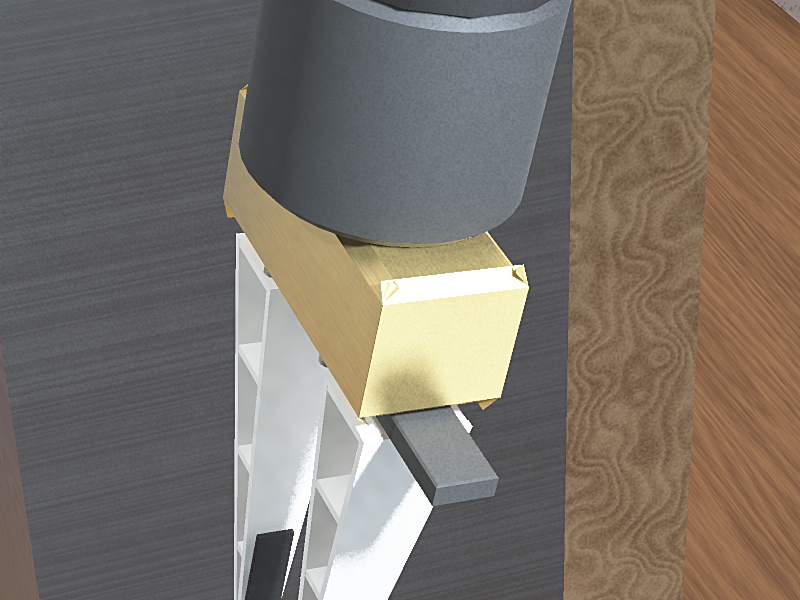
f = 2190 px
Of pixel (x=713, y=454) and pixel (x=317, y=509), the one farther from the camera is pixel (x=713, y=454).
Between pixel (x=495, y=397) and pixel (x=492, y=422), the one that lies farther from the camera is pixel (x=492, y=422).
Pixel (x=554, y=14) sits 439 millimeters from the camera.
Out of pixel (x=233, y=231) and pixel (x=465, y=493), the one further from the camera is pixel (x=233, y=231).
Between pixel (x=495, y=397) and pixel (x=492, y=422), the distance is 630 millimeters.
